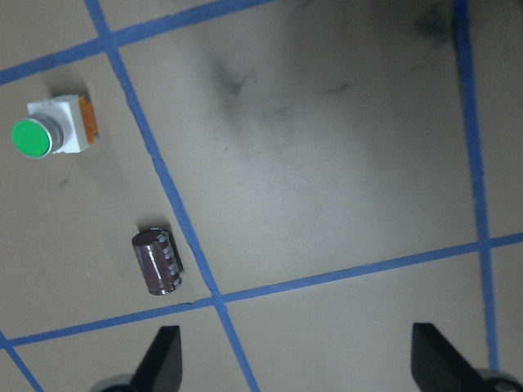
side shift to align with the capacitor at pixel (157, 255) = Left: 10.0 cm.
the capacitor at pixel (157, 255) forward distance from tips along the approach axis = 15.1 cm.
